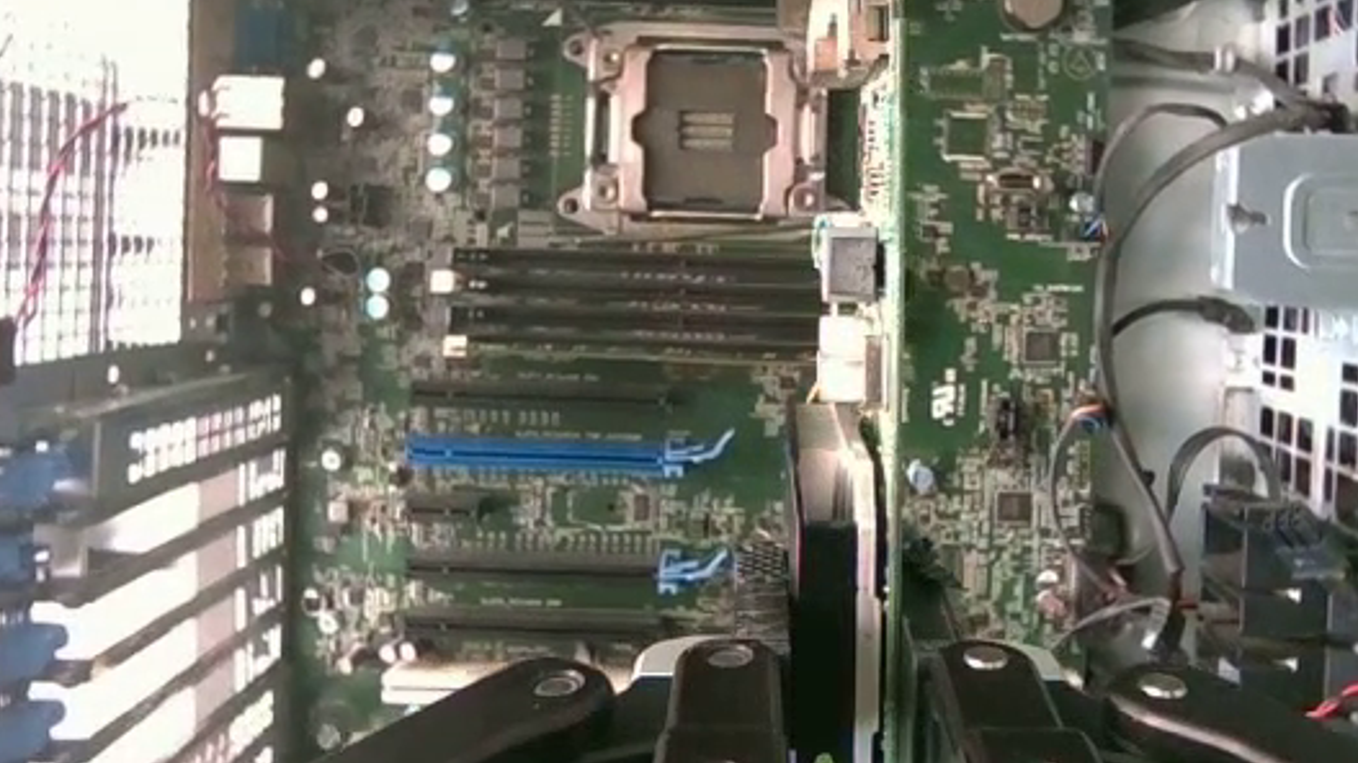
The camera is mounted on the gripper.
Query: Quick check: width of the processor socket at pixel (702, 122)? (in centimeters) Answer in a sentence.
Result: The physical width of the processor socket at pixel (702, 122) comes out to 8.3 centimeters.
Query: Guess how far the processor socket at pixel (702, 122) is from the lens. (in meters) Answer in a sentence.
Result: The processor socket at pixel (702, 122) appears at a camera distance of 0.358 meters.
